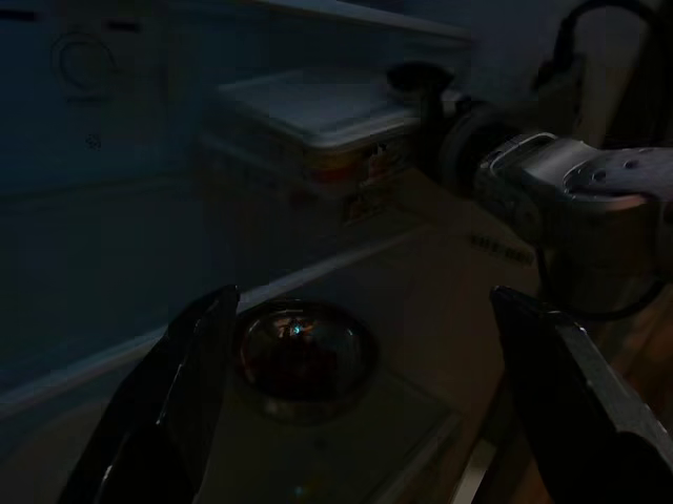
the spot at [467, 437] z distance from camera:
0.526 metres
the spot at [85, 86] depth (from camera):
0.413 metres
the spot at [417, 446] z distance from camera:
0.461 metres
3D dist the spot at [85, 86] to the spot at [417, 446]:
0.504 metres
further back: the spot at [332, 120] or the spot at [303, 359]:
The spot at [303, 359]
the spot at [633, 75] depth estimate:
0.326 metres
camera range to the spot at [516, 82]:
0.372 metres
